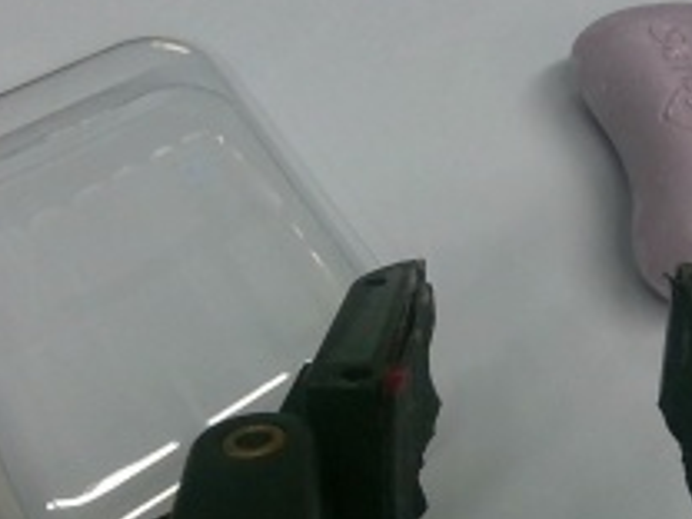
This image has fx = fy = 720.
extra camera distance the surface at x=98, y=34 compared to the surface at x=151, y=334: 5 centimetres
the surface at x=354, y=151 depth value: 21 centimetres
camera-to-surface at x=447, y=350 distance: 18 centimetres
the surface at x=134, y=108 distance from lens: 23 centimetres
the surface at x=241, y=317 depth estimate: 19 centimetres
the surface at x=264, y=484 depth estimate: 7 centimetres
